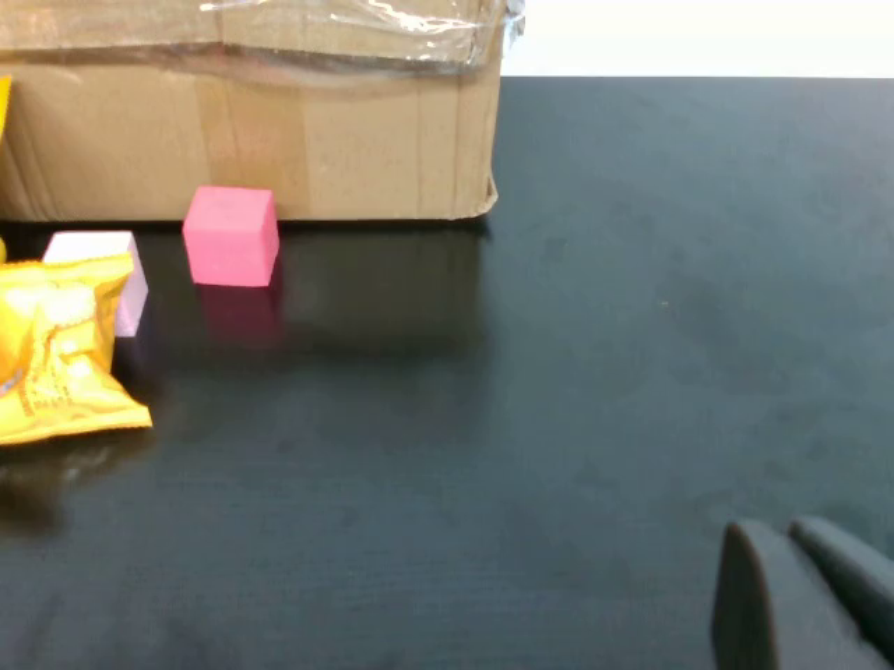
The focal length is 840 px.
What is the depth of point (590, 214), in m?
0.492
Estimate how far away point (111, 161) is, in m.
0.435
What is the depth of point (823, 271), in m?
0.461
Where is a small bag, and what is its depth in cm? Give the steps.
Location: (56, 351)
Opposite edges: (55, 265), (75, 433)
Size in pixels = sqrt((75 - 55)^2 + (433 - 265)^2) = 169 px
Actual size ≈ 7.1 cm
Distance from the camera = focal length * actual size / size in pixels = 840 * 7.1 / 169 = 35.3 cm
